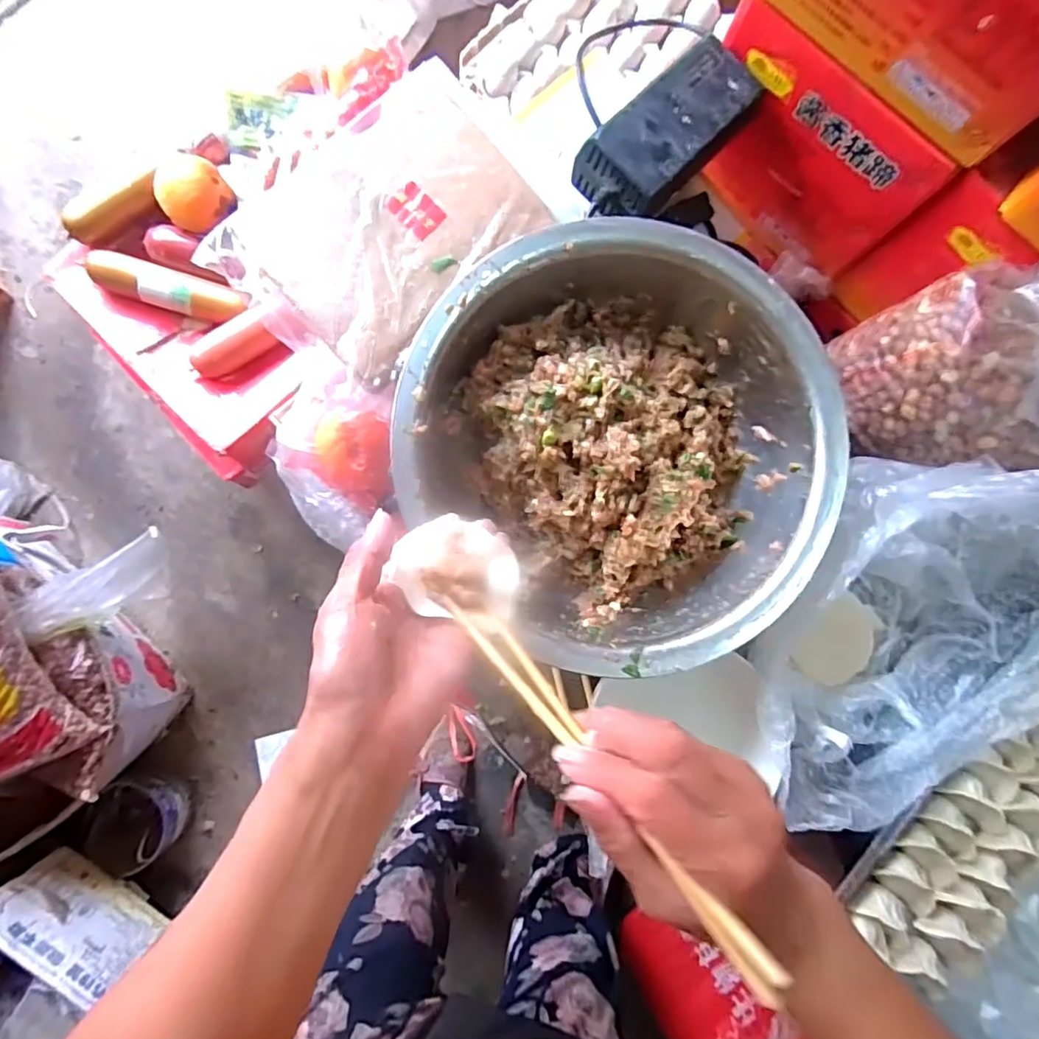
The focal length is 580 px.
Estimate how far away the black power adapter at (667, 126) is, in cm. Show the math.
Edge pixels: (737, 56), (593, 208)
True size ≈ 17.7 cm
Apparent size = √((737 − 593)² + (208 − 56)²) = 209 px
Depth = focal length × true size ÷ apparent size = 580 × 17.7 ÷ 209 = 49.1 cm
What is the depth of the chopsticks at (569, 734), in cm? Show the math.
Edge pixels: (454, 603), (780, 1010)
True size ≈ 24.5 cm
Apparent size = √((780 − 454)² + (1010 − 603)²) = 521 px
Depth = focal length × true size ÷ apparent size = 580 × 24.5 ÷ 521 = 27.3 cm
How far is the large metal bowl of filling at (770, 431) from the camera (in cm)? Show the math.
Edge pixels: (391, 448), (849, 448)
True size ≈ 35.9 cm
Apparent size = 849 − 391 = 458 px
Depth = focal length × true size ÷ apparent size = 580 × 35.9 ÷ 458 = 45.5 cm
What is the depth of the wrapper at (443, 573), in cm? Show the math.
Edge pixels: (382, 569), (520, 569)
True size ≈ 7.9 cm
Apparent size = 520 − 382 = 138 px
Depth = focal length × true size ÷ apparent size = 580 × 7.9 ÷ 138 = 33.2 cm
